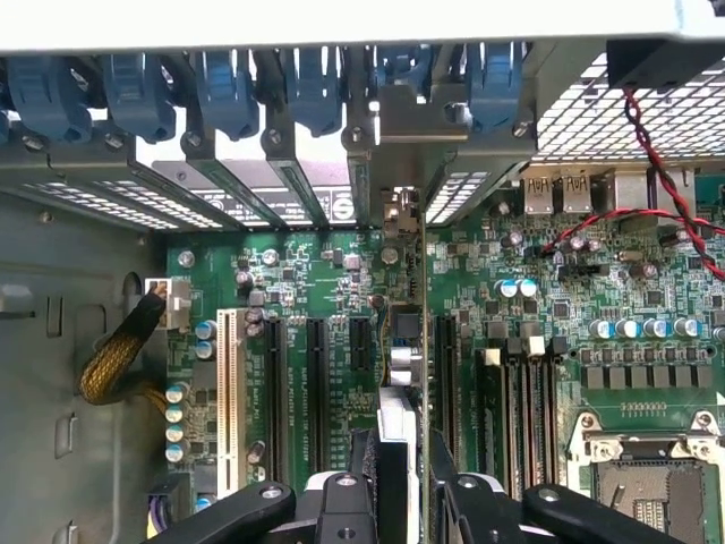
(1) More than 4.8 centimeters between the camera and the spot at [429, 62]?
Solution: Yes.
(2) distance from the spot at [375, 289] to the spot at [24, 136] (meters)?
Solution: 0.15 meters.
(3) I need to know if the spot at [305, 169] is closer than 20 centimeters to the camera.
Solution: Yes.
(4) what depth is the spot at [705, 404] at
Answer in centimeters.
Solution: 21 centimeters.
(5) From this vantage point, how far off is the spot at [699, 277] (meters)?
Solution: 0.22 meters.
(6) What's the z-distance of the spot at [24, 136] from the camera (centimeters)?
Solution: 11 centimeters.
